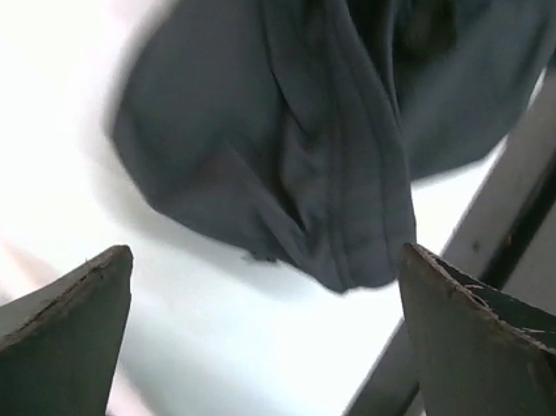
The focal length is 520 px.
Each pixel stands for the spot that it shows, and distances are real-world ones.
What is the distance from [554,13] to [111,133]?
0.752 ft

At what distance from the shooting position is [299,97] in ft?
0.83

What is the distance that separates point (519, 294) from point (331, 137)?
0.538ft

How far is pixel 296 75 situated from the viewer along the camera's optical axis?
0.827 feet

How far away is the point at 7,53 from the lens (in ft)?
1.02

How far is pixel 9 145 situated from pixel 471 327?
304 mm

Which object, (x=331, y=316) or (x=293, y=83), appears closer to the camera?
(x=293, y=83)

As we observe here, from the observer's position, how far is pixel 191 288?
12.59 inches

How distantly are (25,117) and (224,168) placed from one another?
0.503 feet

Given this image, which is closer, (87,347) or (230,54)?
(87,347)

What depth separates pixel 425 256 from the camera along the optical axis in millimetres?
131

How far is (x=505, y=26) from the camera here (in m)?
0.25

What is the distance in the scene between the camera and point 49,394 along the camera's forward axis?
93 millimetres

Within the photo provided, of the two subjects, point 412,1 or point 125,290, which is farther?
point 412,1

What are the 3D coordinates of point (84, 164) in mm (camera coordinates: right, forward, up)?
(-120, 315, 27)

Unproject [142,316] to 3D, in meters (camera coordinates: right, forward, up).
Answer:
(-0.085, 0.322, -0.068)

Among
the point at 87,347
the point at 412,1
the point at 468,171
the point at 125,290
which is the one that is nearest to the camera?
the point at 87,347

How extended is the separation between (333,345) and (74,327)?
9.37 inches

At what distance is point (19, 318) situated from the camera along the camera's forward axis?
0.304ft

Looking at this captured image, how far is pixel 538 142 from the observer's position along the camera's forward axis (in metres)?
0.31

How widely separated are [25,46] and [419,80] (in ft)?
0.77

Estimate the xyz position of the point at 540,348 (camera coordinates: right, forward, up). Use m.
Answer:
(0.039, 0.077, -0.021)

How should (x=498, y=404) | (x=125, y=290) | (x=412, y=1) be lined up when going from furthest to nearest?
(x=412, y=1) → (x=125, y=290) → (x=498, y=404)
